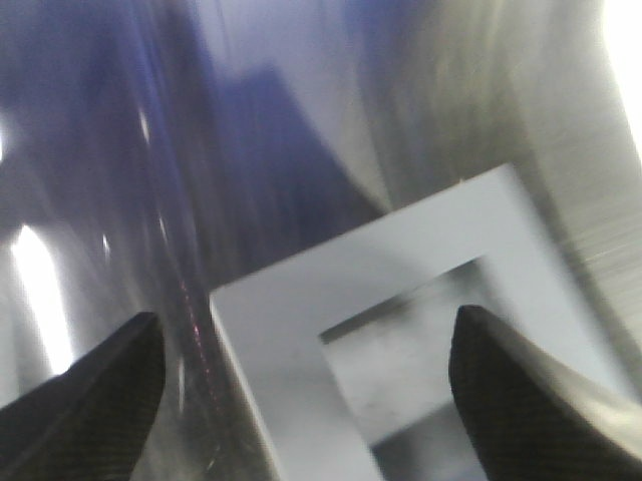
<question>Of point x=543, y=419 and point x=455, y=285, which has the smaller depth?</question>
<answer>point x=543, y=419</answer>
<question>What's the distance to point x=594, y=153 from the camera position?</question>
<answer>226 mm</answer>
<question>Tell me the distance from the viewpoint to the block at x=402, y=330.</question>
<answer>147 mm</answer>
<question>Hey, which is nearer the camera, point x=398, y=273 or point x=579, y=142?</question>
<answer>point x=398, y=273</answer>
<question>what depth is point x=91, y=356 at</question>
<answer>92 mm</answer>
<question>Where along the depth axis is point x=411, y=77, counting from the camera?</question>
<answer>232 mm</answer>
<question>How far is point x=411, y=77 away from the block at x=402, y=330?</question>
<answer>132 mm</answer>
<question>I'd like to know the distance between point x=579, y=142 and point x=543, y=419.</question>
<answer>181 mm</answer>
